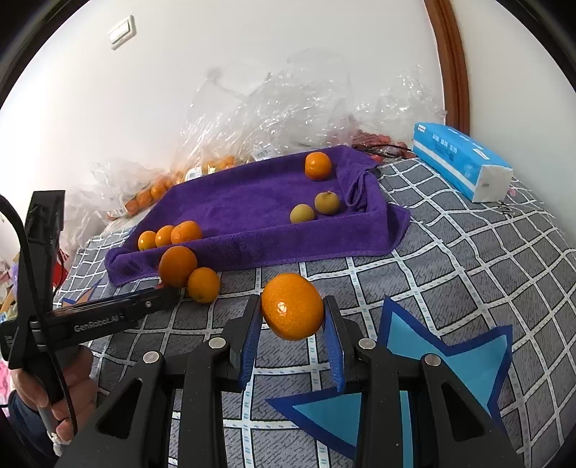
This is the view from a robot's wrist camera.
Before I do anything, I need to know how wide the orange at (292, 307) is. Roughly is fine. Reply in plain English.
The width across the orange at (292, 307) works out to 3 cm.
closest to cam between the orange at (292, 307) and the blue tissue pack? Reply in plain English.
Between the orange at (292, 307) and the blue tissue pack, the one that comes first in depth is the orange.
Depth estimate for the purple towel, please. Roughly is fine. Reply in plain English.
The purple towel appears at a camera distance of 31 cm.
